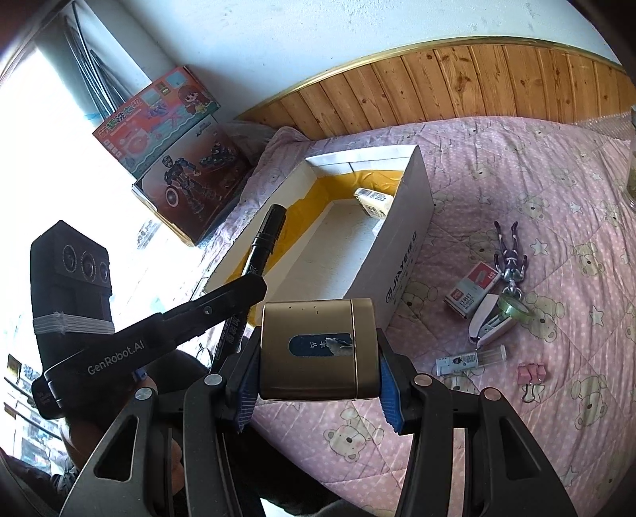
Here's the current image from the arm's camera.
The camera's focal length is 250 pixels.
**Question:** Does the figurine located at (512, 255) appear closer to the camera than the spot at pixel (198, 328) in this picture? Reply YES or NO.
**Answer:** NO.

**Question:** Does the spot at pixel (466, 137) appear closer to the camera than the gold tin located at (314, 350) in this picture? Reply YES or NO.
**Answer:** NO.

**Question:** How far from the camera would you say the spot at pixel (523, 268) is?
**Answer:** 22.6 centimeters.

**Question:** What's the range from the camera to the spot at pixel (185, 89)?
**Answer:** 67.7 centimeters.

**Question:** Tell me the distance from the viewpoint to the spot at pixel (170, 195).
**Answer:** 70.2 centimeters.

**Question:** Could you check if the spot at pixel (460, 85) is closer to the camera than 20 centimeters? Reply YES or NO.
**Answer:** NO.

